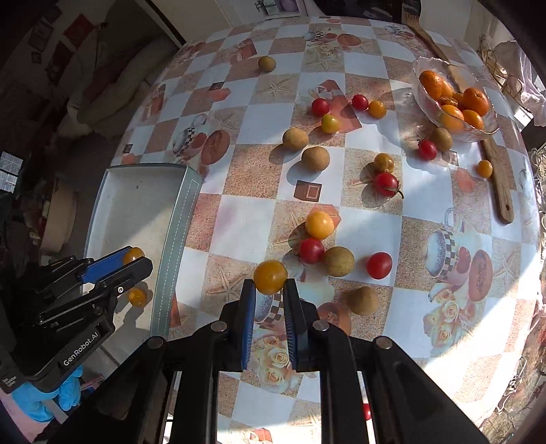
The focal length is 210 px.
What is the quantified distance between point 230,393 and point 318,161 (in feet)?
0.863

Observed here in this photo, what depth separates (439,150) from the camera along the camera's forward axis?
0.161 m

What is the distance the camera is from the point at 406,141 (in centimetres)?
17.5

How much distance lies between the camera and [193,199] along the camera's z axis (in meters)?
0.230

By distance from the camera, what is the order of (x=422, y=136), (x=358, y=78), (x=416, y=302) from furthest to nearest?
(x=358, y=78)
(x=422, y=136)
(x=416, y=302)

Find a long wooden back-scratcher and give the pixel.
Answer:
(495, 164)

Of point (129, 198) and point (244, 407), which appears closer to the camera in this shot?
point (244, 407)

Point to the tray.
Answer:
(177, 222)

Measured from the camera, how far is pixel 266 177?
21.6cm

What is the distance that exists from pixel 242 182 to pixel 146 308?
0.671 feet

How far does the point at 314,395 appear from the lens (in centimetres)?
16.0

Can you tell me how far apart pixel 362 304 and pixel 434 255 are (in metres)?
0.088

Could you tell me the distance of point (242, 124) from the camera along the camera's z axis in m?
0.240

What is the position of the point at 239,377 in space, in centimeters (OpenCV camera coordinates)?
(-3.0, 15.4, 18.6)

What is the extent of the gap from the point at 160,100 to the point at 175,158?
186 millimetres

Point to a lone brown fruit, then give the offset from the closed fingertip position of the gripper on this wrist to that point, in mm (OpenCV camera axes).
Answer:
(266,64), offset (-3, -281, 102)

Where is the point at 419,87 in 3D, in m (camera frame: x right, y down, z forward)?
(0.161, -0.155, 0.136)

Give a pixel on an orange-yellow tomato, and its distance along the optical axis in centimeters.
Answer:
(270, 276), 11.5 centimeters

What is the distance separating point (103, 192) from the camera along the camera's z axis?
0.277m

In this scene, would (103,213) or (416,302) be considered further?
(103,213)

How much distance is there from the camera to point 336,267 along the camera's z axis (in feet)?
0.523
